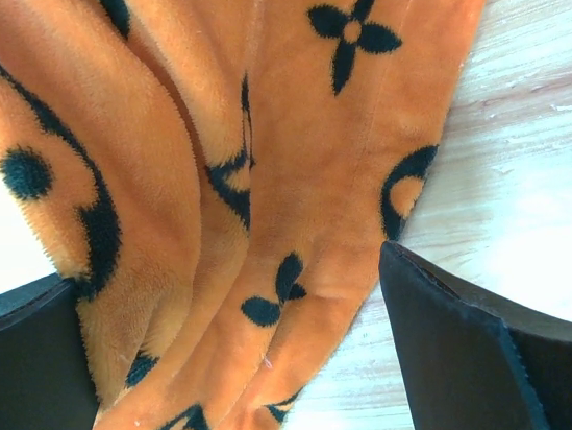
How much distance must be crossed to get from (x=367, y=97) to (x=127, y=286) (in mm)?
139

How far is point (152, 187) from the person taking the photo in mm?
122

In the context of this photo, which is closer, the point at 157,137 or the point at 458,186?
the point at 157,137

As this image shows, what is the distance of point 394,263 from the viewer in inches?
5.32

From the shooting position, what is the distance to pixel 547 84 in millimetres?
188

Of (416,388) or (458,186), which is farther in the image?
(458,186)

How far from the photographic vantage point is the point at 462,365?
8.8 cm

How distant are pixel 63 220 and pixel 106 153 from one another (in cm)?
2.4

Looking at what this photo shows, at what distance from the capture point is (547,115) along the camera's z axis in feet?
0.621

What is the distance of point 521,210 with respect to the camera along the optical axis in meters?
0.197

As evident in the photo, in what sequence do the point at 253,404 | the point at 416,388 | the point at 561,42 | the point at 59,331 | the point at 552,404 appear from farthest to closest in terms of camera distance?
the point at 253,404 > the point at 561,42 > the point at 416,388 > the point at 59,331 > the point at 552,404

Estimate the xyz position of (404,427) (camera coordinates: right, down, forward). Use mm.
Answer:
(66, 117, 229)

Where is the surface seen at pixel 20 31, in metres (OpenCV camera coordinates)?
(-0.073, -0.050, 0.106)

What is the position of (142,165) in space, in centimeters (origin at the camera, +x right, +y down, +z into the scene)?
(-4.3, -1.5, 12.0)

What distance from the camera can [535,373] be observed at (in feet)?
0.211

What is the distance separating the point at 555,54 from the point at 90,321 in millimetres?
219

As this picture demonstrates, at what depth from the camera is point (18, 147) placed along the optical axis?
0.093m

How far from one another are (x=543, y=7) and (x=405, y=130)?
0.083 meters

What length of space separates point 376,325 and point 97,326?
16.0 centimetres

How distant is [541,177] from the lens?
0.633 feet

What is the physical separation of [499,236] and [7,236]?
37.9 centimetres

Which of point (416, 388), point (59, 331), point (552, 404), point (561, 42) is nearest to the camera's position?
point (552, 404)
